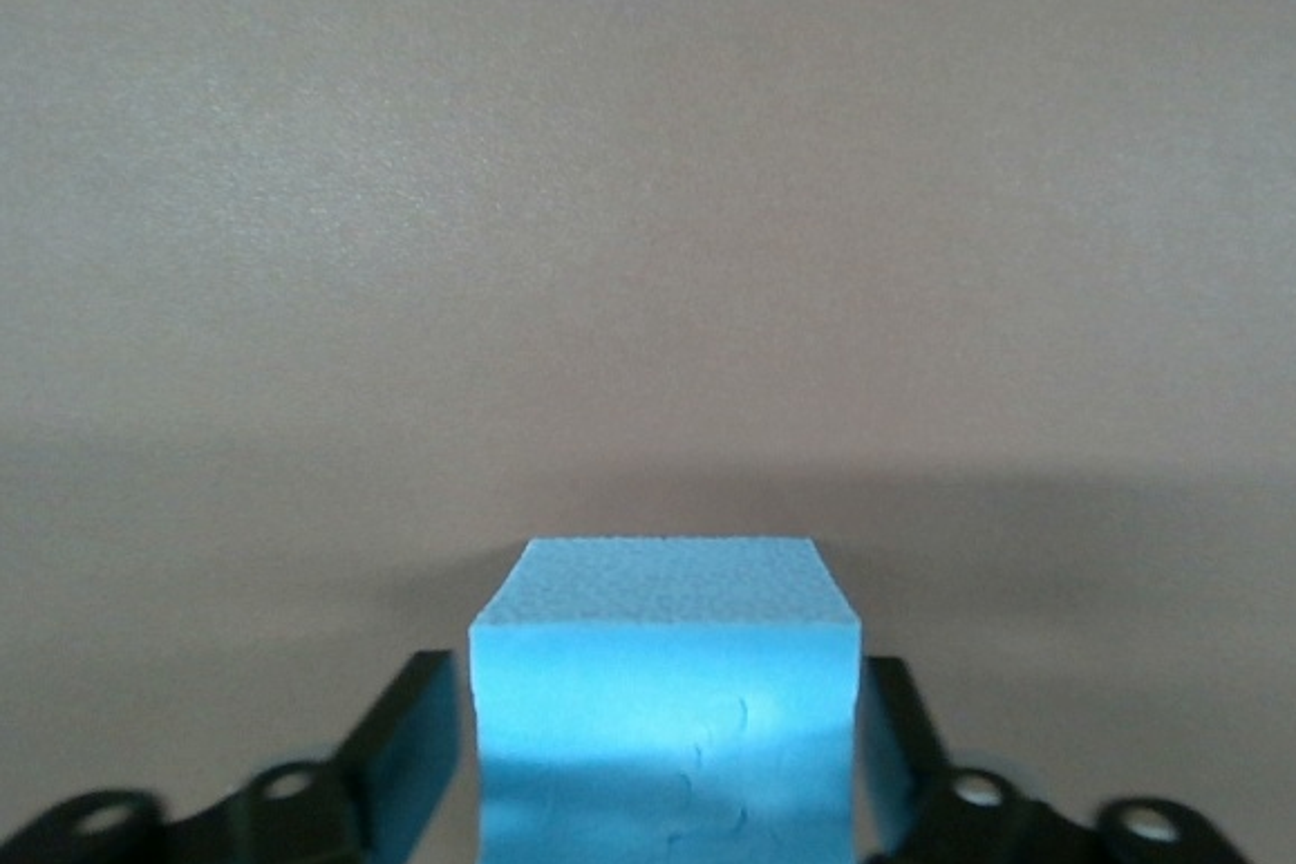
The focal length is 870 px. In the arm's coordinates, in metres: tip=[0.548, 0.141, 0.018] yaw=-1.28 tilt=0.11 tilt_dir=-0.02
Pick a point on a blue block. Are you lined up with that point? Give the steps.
Blue block: at (665, 719)
Spot straight below the gripper: (664, 690)
Gap right in the image ≈ 0.001 m
Gap up in the image ≈ 0.010 m (measured in the arm's xy plane; from this camera angle, the point appears below the landing spot)
Image right, in the arm's axes = (cos(yaw), sin(yaw)) = (cos(-1.28), sin(-1.28)) = (0.287, -0.958)
Image up, in the arm's axes = (-sin(yaw), cos(yaw)) = (0.958, 0.287)
Move = gap right × image right + gap up × image up = 0.001 × (0.287, -0.958) + 0.010 × (0.958, 0.287) = (0.010, 0.002) m
Goal = tip + move = (0.548, 0.141) + (0.010, 0.002) = (0.558, 0.143) m
Length of the move = √(0.010² + 0.002²) = 0.010 m
Lined up (within 0.02 m)? 0.010 < 0.02, so yes
